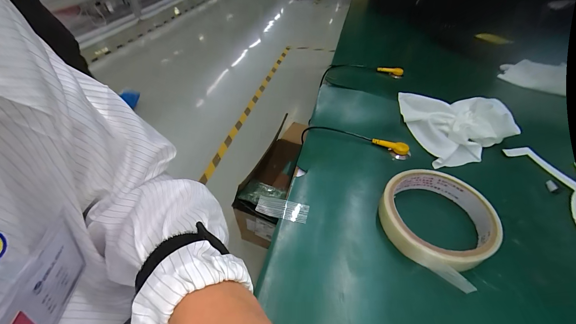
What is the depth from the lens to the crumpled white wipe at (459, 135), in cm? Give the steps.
Opposite edges: (403, 122), (520, 128)
Real size across the line of sight ≈ 14.3 cm
Size in the image = √((520 - 403)² + (128 - 122)²) = 117 px
Focal length ≈ 260 px
Depth = focal length · real size / size in the image = 260 · 14.3 / 117 = 31.8 cm
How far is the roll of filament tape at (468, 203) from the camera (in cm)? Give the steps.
Opposite edges: (384, 188), (493, 254)
Real size across the line of sight ≈ 11.1 cm
Size in the image = √((493 - 384)² + (254 - 188)²) = 127 px
Depth = focal length · real size / size in the image = 260 · 11.1 / 127 = 22.7 cm
